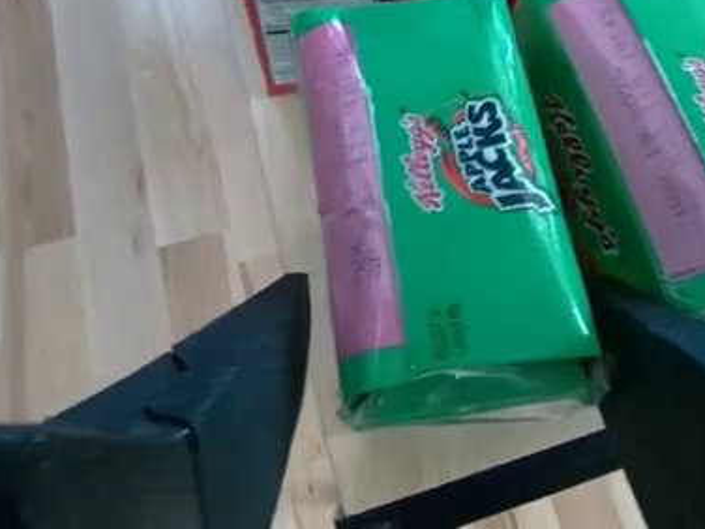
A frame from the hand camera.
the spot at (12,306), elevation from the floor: 0.0cm
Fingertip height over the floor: 24.8cm
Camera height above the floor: 35.5cm
